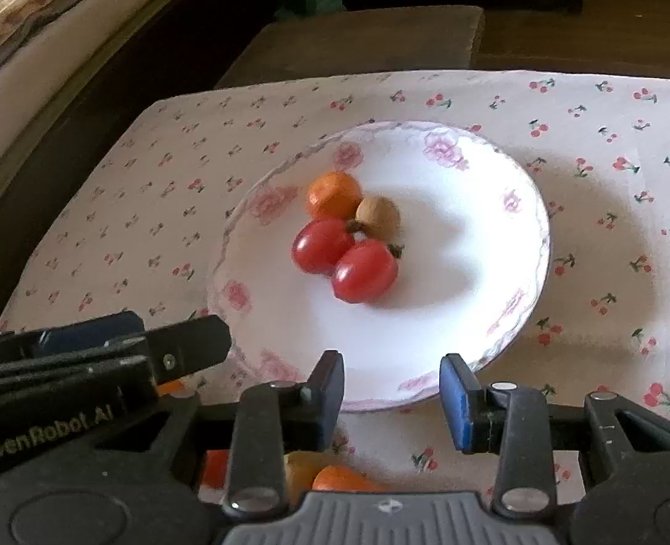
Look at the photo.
Operator: Find the real distance, not the image one, between the point at (132, 165) and the point at (177, 410). Measure in mm. Use a full sentence.
Robot: The point at (132, 165) and the point at (177, 410) sit about 393 mm from each other.
Operator: Find the real distance, not the image one, between the point at (334, 461) and the point at (446, 97). Measure in mm. Use a full sentence.
Robot: The point at (334, 461) and the point at (446, 97) sit about 267 mm from each other.
Operator: Find the real distance, not the image one, between the point at (144, 543) and the point at (526, 215). Measure in mm. Use a full sentence.
Robot: The point at (144, 543) and the point at (526, 215) sit about 222 mm from each other.
Operator: So which is further, the point at (144, 543) or the point at (446, 97)? Use a full sentence.
Robot: Comparing how far the point at (144, 543) and the point at (446, 97) are from the camera, the farther is the point at (446, 97).
Operator: Say whether the point at (132, 165) is located less than 300 mm from the camera that shot this. Return a boolean.
Robot: False
Operator: Depth to the point at (177, 410), please. Measure in mm. Use a full sentence.
Robot: The point at (177, 410) has a depth from the camera of 86 mm.
Operator: Along the camera's viewing axis, how much farther is the point at (202, 139) than the point at (334, 461), in mm? Use a full sentence.
Robot: The point at (202, 139) is more remote from the camera than the point at (334, 461) by 190 mm.
